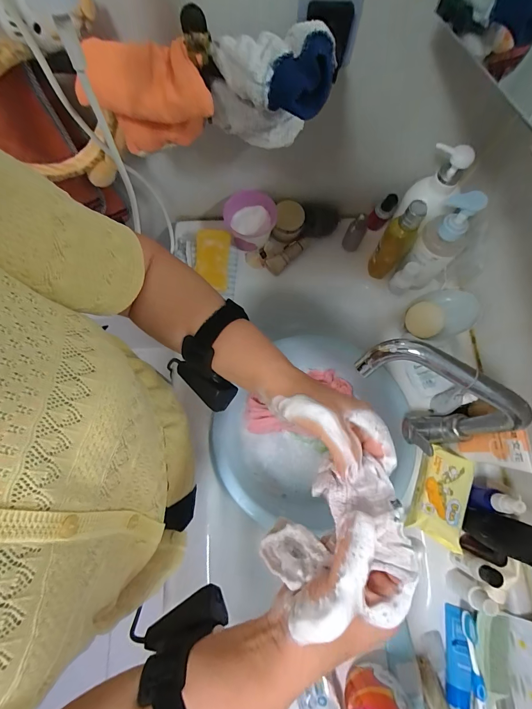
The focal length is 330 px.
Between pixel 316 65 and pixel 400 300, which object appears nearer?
pixel 316 65

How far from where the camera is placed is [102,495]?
24.6 cm

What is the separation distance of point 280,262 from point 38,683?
557 mm

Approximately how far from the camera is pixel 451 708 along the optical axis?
42.1 centimetres

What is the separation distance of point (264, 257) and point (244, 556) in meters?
0.508

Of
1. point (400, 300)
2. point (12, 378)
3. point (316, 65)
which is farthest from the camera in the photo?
point (400, 300)

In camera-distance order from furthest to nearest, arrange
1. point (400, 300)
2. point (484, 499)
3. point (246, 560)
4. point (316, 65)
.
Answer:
point (400, 300) > point (246, 560) > point (484, 499) > point (316, 65)

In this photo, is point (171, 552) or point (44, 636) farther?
point (171, 552)

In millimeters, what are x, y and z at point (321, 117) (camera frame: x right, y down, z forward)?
(75, -318, 437)

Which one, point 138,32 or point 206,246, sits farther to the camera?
point 206,246

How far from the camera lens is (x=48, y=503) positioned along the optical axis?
206mm

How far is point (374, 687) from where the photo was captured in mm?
389

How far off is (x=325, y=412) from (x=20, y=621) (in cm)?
22.1

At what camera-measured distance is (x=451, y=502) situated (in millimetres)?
459

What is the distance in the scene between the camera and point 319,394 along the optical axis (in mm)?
271

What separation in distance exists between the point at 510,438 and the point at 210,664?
0.390 m

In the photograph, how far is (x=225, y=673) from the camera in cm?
22.6

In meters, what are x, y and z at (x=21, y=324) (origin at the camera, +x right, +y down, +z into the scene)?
(-0.148, -0.018, 0.197)

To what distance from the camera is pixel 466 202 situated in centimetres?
41.8

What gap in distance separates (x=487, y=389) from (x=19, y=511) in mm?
390

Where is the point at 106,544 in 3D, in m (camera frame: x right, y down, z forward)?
(-0.126, 0.150, 0.258)

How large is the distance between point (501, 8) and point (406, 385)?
1.487ft

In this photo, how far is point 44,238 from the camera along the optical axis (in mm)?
217
